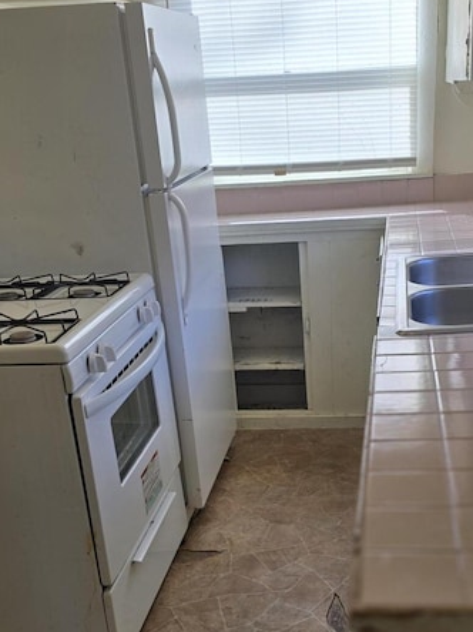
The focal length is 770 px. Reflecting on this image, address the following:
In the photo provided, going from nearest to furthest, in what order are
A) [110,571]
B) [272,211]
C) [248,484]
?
[110,571] → [248,484] → [272,211]

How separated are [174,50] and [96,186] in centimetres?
56

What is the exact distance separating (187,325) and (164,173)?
1.71ft

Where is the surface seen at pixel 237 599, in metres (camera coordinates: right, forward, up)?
(0.00, 2.38, -0.91)

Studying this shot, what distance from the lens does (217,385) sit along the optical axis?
3.18 meters

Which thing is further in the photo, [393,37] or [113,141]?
[393,37]

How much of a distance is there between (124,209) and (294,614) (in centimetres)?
138

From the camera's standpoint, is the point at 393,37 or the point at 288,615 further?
the point at 393,37

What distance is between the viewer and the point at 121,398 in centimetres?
215

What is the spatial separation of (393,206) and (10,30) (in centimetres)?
191

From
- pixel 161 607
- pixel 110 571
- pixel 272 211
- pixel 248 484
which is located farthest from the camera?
pixel 272 211

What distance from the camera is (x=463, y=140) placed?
3.67 meters

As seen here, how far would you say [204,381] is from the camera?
2.96m

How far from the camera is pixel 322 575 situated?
246 cm

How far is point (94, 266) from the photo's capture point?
262 cm

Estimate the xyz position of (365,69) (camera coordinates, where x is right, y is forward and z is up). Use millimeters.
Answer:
(596, 3661, 1110)

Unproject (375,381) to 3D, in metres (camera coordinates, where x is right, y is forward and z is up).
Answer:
(0.28, 1.52, -0.13)

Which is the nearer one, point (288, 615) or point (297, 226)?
point (288, 615)

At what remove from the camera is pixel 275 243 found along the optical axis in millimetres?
3514

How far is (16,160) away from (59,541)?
123 cm

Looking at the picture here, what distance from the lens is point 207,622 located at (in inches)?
89.8

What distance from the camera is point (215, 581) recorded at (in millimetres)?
2496

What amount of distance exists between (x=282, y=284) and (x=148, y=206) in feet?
4.52
